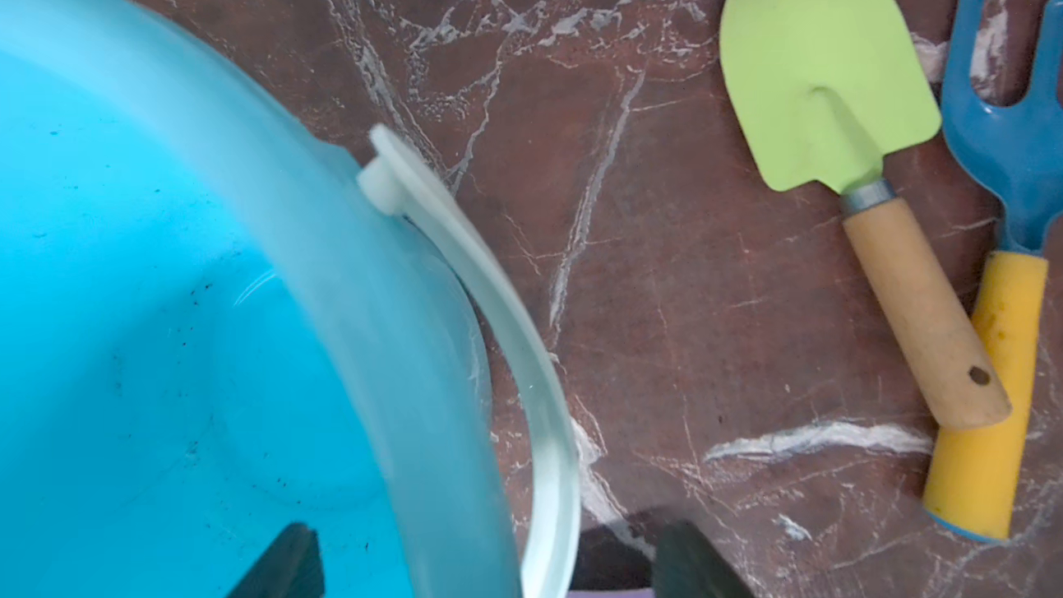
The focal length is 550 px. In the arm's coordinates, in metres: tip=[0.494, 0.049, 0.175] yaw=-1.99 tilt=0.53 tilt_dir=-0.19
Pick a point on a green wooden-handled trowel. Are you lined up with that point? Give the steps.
Green wooden-handled trowel: pixel (829, 90)
Where the gripper would land: (489, 551)
Gap right in the picture ≈ 0.123 m
Gap up in the picture ≈ 0.115 m
Picture right, in the arm's axes = (cos(yaw), sin(yaw)) = (cos(-1.99), sin(-1.99)) = (-0.407, -0.913)
Picture up, in the arm's axes = (-sin(yaw), cos(yaw)) = (0.913, -0.407)
Move = gap right × picture right + gap up × picture up = 0.123 × (-0.407, -0.913) + 0.115 × (0.913, -0.407) = (0.055, -0.159) m
Target = tip + move = (0.494, 0.049) + (0.055, -0.159) = (0.549, -0.110) m
Length of the move = √(0.055² + (-0.159)²) = 0.168 m
Lined up (within 0.02 m)? 0.168 ≥ 0.02, so no
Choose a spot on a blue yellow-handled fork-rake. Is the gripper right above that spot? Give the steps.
Blue yellow-handled fork-rake: pixel (1042, 132)
Where the gripper would land: (489, 551)
Gap right in the picture ≈ 0.202 m
Gap up in the picture ≈ 0.098 m
Picture right, in the arm's axes = (cos(yaw), sin(yaw)) = (cos(-1.99), sin(-1.99)) = (-0.407, -0.913)
Picture up, in the arm's axes = (-sin(yaw), cos(yaw)) = (0.913, -0.407)
Move = gap right × picture right + gap up × picture up = 0.202 × (-0.407, -0.913) + 0.098 × (0.913, -0.407) = (0.007, -0.224) m
Target = tip + move = (0.494, 0.049) + (0.007, -0.224) = (0.501, -0.175) m
Length of the move = √(0.007² + (-0.224)²) = 0.224 m
Lined up (within 0.02 m)? 0.224 ≥ 0.02, so no
